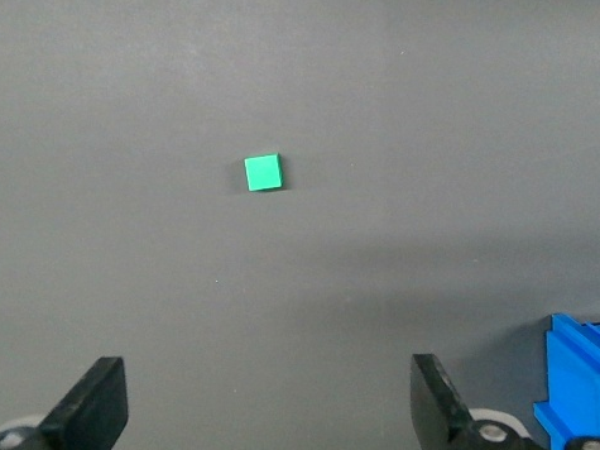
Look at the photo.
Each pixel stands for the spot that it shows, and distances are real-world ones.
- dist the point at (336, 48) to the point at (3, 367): 22.1 inches
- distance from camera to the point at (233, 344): 23.8 inches
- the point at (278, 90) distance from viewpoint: 21.4 inches
